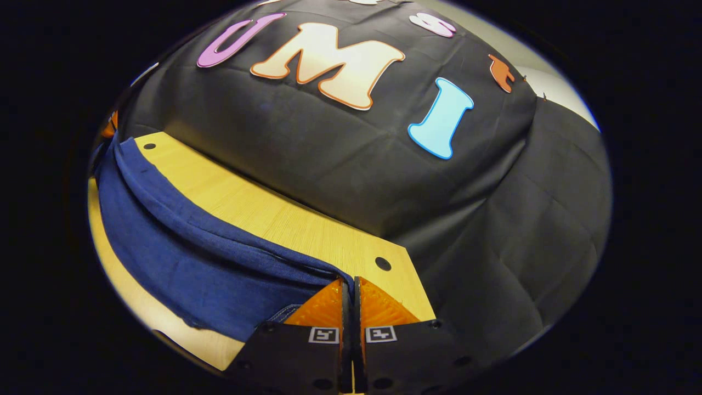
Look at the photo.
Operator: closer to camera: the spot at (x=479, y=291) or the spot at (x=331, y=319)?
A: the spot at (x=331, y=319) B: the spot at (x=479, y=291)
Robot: A
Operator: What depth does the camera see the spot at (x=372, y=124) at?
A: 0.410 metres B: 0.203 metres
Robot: A
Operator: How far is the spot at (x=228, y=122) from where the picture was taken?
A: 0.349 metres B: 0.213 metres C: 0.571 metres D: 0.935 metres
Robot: A
